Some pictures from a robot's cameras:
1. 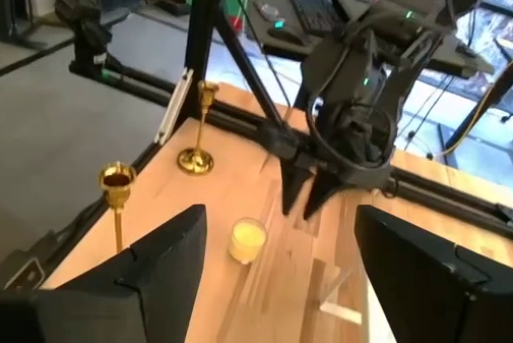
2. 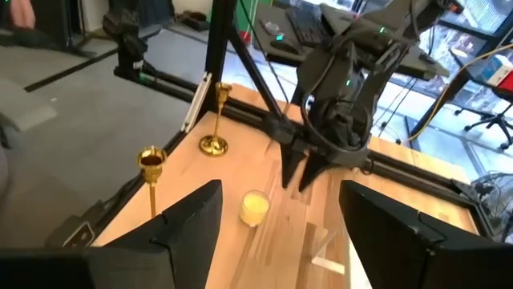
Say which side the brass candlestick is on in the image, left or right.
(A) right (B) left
(B) left
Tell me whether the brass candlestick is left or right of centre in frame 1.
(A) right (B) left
(B) left
